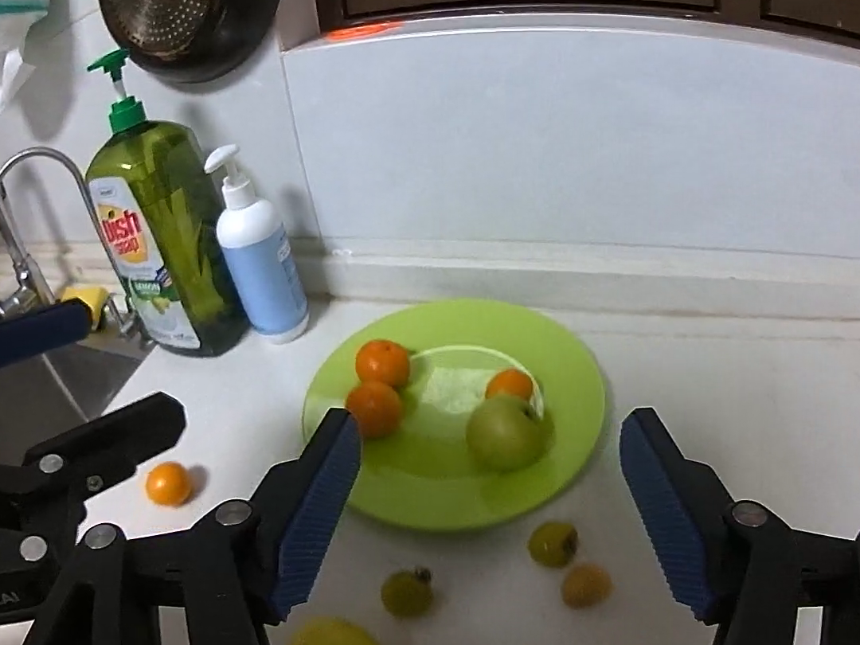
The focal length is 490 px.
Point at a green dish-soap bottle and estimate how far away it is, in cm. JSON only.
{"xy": [158, 204], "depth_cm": 33.1}
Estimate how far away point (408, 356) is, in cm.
40.6
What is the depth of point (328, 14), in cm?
40.2
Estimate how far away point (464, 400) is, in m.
0.36
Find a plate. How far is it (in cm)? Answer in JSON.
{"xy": [419, 477], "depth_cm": 30.9}
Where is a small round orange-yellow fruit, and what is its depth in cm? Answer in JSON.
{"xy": [166, 480], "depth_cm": 27.4}
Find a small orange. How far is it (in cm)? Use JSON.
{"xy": [374, 404], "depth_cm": 32.2}
